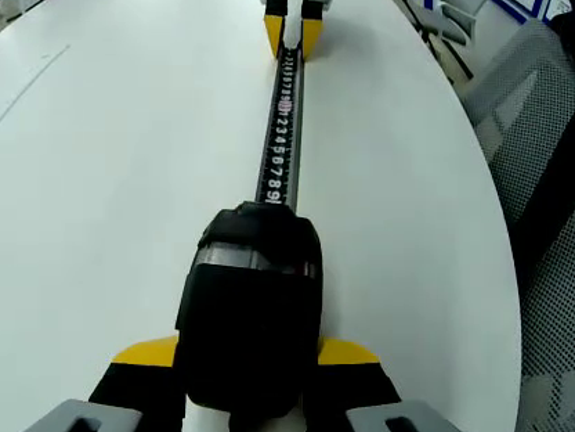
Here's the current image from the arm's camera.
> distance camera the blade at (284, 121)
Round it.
23 centimetres
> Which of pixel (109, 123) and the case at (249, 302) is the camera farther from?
pixel (109, 123)
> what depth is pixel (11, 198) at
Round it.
18 centimetres
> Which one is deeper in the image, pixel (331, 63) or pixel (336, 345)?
pixel (331, 63)
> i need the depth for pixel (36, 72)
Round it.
29 centimetres
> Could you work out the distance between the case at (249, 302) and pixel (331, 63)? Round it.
31 centimetres
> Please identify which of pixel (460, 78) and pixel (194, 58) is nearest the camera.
pixel (194, 58)
